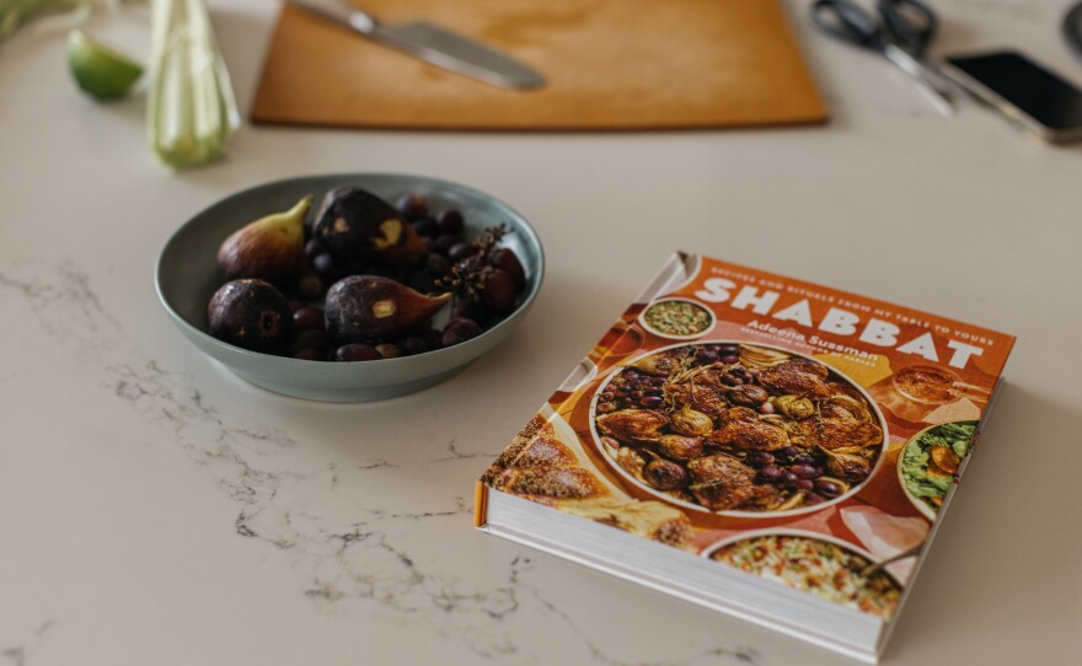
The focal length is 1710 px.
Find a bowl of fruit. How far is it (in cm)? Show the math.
Location: (351, 284)
Opposite edges: (159, 291), (542, 273)
Apparent size = sqrt((542 - 159)^2 + (291 - 273)^2) = 383 px
Physical size ≈ 21.1 cm
Distance from the camera = focal length * physical size / apparent size = 1710 * 21.1 / 383 = 94.2 cm
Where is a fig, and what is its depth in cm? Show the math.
Location: (375, 310)
Opposite edges: (323, 313), (450, 299)
Apparent size = sqrt((450 - 323)^2 + (313 - 299)^2) = 128 px
Physical size ≈ 6.6 cm
Distance from the camera = focal length * physical size / apparent size = 1710 * 6.6 / 128 = 88.2 cm
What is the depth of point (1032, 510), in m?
0.86
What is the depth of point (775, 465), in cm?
81.8
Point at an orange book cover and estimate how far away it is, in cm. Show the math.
Location: (764, 430)
Opposite edges: (524, 430), (978, 430)
Apparent size = 978 - 524 = 454 px
Physical size ≈ 22.3 cm
Distance from the camera = focal length * physical size / apparent size = 1710 * 22.3 / 454 = 84.0 cm
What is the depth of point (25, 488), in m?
0.85
